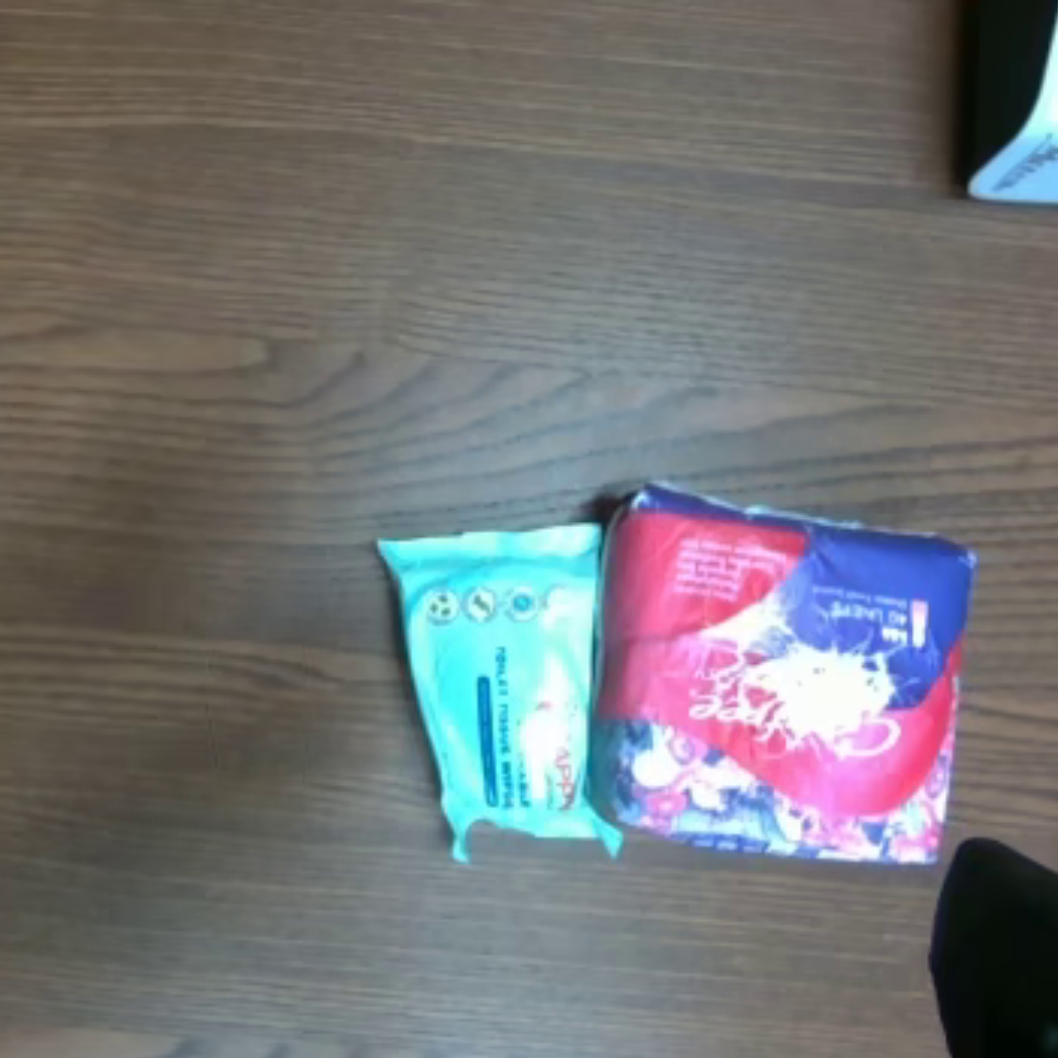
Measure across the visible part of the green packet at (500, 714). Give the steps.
True span ≈ 11.4 cm
Edge pixels: (489, 534), (507, 827)
Span in the image = √((507 − 489)² + (827 − 534)²) = 294 px
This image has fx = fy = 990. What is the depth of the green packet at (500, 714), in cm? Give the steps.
Distance from the camera = focal length × true span ÷ span in the image = 990 × 11.4 ÷ 294 = 38.4 cm
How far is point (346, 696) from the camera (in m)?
0.401
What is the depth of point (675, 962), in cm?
40.5
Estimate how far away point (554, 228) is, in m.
0.408
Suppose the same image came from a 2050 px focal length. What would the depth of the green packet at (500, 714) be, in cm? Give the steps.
Distance from the camera = focal length × true span ÷ span in the image = 2050 × 11.4 ÷ 294 = 79.5 cm
